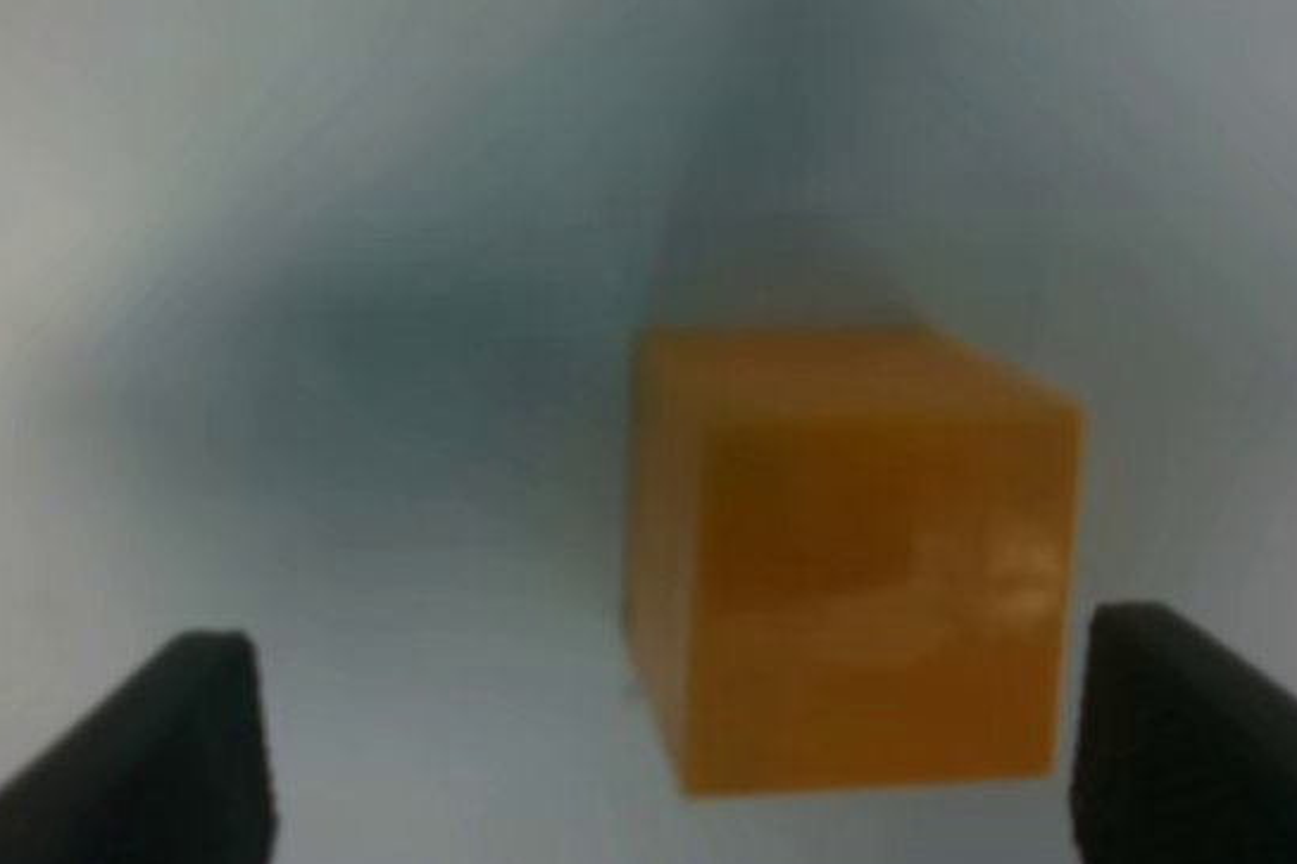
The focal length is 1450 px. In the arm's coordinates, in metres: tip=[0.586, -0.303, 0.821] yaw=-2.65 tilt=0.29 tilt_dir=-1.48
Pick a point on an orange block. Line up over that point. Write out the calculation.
Orange block: pixel (853, 501)
Going straight down, the gripper lands at: (554, 503)
Offset right in the picture ≈ 0.025 m
Offset up in the picture ≈ 0.010 m
Picture right, in the arm's axes = (cos(yaw), sin(yaw)) = (cos(-2.65), sin(-2.65)) = (-0.882, -0.472)
Picture up, in the arm's axes = (-sin(yaw), cos(yaw)) = (0.472, -0.882)
Move = offset right · picture right + offset up · picture up = 0.025 · (-0.882, -0.472) + 0.010 · (0.472, -0.882) = (-0.017, -0.021) m
Goal = tip + move = (0.586, -0.303) + (-0.017, -0.021) = (0.569, -0.324) m
Distance to move = √((-0.017)² + (-0.021)²) = 0.027 m
Lined up before moving (within 0.02 m)? 0.027 ≥ 0.02, so no
